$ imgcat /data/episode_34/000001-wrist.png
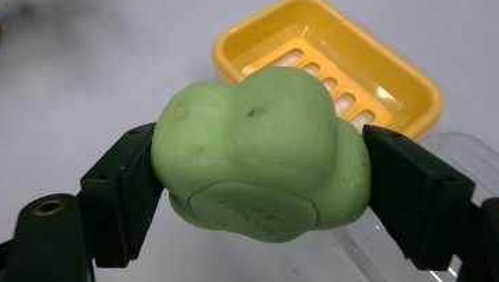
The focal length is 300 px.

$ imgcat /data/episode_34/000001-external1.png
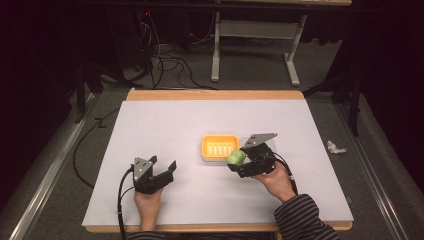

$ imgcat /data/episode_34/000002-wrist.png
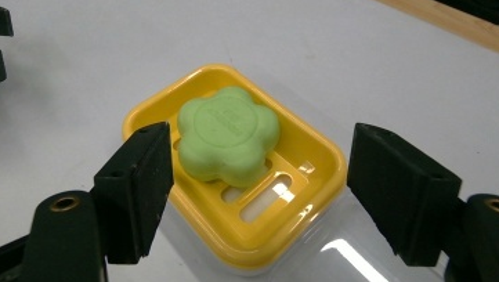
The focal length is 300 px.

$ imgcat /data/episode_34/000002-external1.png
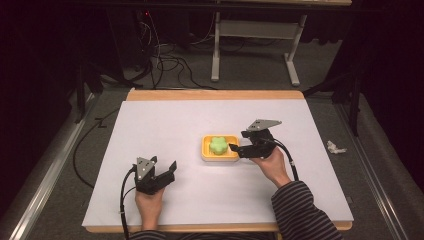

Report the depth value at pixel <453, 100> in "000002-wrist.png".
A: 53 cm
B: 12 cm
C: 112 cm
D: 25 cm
D
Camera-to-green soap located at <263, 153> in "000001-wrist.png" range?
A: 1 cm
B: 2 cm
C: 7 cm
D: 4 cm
C
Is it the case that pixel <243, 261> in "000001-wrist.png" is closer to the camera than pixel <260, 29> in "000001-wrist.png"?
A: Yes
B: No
A
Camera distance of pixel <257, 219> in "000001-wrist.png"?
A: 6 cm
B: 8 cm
B
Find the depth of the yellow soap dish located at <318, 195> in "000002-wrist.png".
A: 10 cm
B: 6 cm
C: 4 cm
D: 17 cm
D
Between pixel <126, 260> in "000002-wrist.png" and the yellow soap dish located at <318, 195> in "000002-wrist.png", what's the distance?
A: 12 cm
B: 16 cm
A
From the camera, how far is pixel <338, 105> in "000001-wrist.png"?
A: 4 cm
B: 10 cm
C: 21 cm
C
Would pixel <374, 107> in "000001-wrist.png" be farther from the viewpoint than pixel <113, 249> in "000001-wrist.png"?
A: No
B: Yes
B
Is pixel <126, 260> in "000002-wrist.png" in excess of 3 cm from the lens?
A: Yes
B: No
A
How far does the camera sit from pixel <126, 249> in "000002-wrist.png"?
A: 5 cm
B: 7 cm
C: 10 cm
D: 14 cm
B
